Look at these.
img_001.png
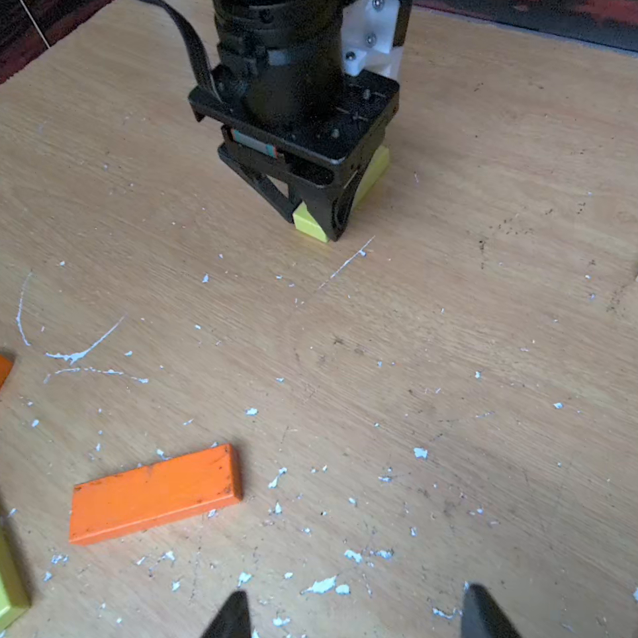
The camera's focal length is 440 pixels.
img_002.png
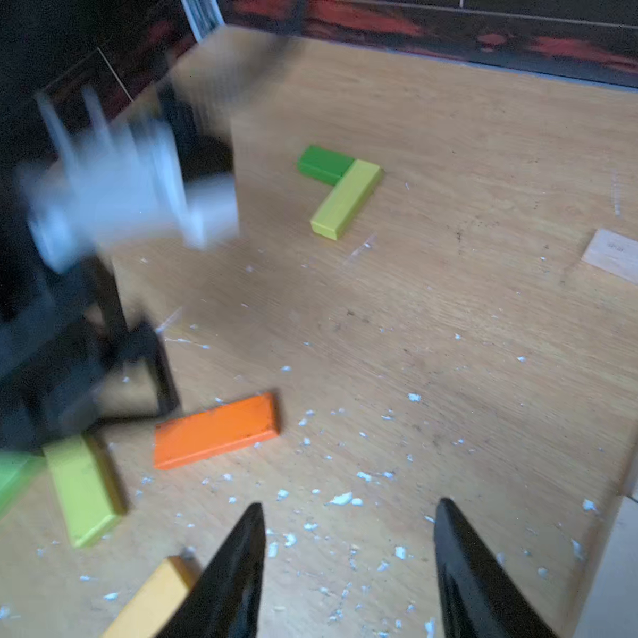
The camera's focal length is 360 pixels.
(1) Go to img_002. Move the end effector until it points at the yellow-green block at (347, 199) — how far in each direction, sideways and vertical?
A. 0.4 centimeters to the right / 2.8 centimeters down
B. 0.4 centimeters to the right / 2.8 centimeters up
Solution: B. 0.4 centimeters to the right / 2.8 centimeters up
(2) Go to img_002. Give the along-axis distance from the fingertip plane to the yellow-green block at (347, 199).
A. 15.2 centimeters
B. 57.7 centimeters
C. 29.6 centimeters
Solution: C. 29.6 centimeters
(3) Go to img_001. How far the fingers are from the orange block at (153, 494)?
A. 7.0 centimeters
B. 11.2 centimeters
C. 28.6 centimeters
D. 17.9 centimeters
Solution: D. 17.9 centimeters
